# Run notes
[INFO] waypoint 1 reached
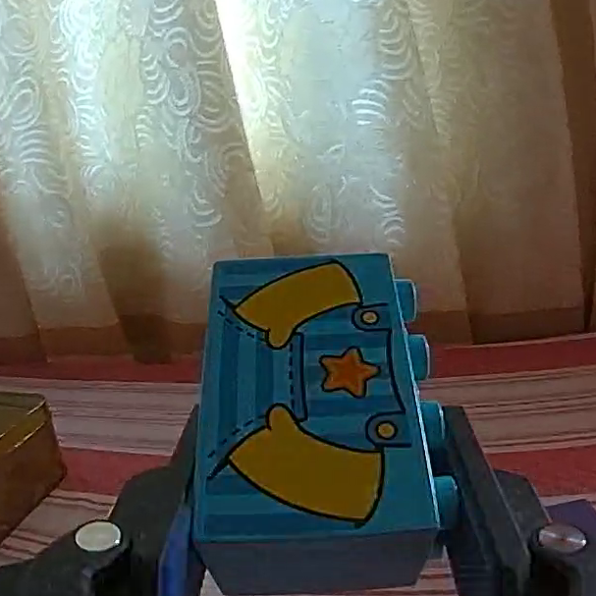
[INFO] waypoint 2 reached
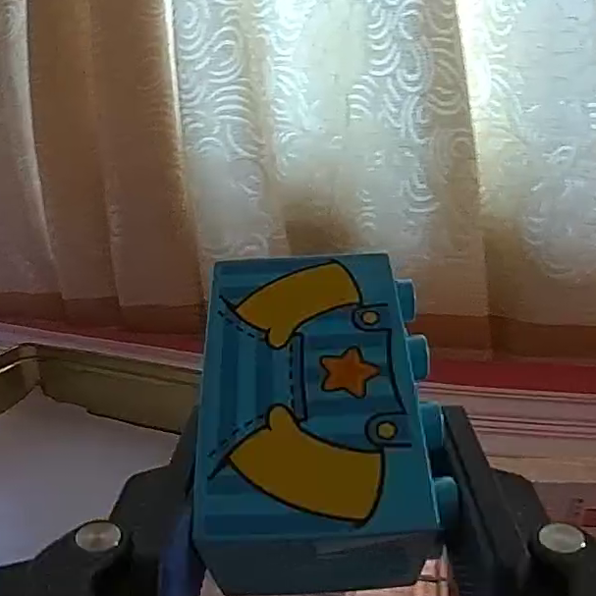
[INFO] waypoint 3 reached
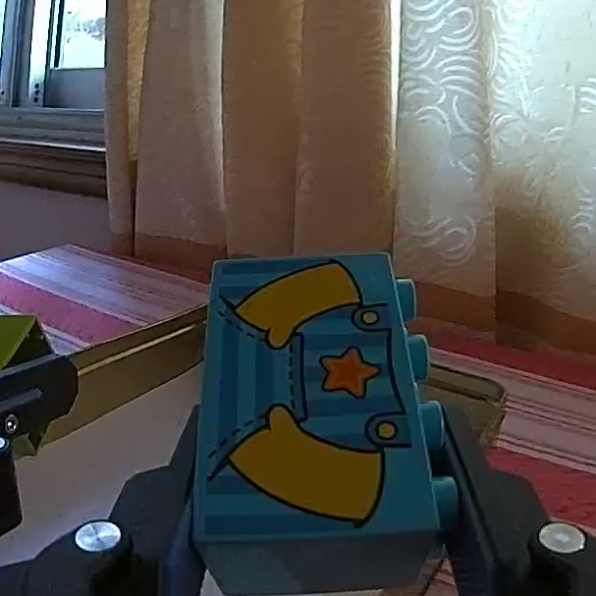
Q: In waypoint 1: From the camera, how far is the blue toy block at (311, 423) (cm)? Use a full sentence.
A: The depth of the blue toy block at (311, 423) is 9.9 centimeters.
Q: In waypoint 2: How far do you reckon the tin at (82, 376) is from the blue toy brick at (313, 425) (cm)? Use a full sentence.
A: Taking depth into account, the tin at (82, 376) and the blue toy brick at (313, 425) are 33.7 centimeters apart.
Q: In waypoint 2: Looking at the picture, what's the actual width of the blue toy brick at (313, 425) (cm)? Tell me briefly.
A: The blue toy brick at (313, 425) is roughly 3.8 centimeters across.
